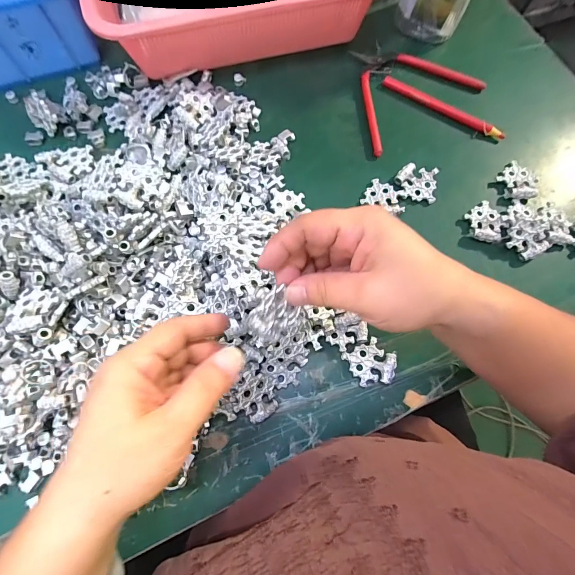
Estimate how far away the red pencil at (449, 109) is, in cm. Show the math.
Opposite edges: (383, 80), (504, 137)
Physical size across the view: about 14.5 cm
Size in pixels = sqrt((504 - 383)^2 + (137 - 80)^2) = 134 px
Focal length: about 350 px
Distance from the camera = focal length * physical size / size in pixels = 350 * 14.5 / 134 = 37.9 cm
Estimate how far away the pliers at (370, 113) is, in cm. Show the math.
Opposite edges: (360, 87), (486, 87)
Physical size across the view: about 14.0 cm
Size in pixels = 486 - 360 = 126 px
Distance from the camera = focal length * physical size / size in pixels = 350 * 14.0 / 126 = 38.9 cm
